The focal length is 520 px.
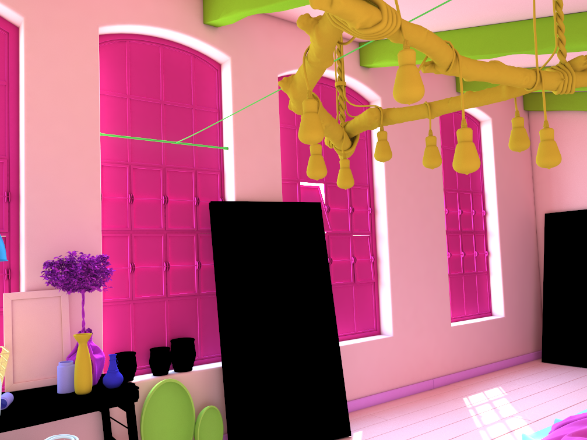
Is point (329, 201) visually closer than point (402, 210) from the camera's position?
Yes

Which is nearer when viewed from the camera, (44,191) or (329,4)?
(329,4)

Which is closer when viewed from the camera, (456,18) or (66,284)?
(66,284)

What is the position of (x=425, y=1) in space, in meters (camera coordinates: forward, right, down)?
(4.24, 1.08, -1.79)

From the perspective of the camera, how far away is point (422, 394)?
19.7 ft

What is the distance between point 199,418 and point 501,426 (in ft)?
9.19

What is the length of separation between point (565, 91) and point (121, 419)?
379 cm

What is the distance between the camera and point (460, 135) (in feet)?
6.45

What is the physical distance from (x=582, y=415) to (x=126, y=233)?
13.6 feet

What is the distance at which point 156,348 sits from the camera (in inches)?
175

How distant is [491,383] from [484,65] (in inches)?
209

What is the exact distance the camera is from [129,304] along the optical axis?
4.40m

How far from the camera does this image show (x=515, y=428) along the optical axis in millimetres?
4759

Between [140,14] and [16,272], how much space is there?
2.35 metres

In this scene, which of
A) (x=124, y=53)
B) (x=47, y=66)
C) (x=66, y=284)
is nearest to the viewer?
(x=66, y=284)

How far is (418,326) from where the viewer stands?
624cm

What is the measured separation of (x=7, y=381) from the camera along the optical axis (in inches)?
139

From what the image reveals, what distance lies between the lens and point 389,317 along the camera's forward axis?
601 centimetres

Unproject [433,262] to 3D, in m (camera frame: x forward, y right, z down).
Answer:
(6.51, 1.77, 0.53)

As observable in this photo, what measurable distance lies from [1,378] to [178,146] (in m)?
2.40

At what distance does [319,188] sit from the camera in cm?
586

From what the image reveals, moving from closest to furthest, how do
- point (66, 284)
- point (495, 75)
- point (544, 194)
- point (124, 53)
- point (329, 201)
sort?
point (495, 75)
point (66, 284)
point (124, 53)
point (329, 201)
point (544, 194)

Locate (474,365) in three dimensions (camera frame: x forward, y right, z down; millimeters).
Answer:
(6838, 2408, 1939)
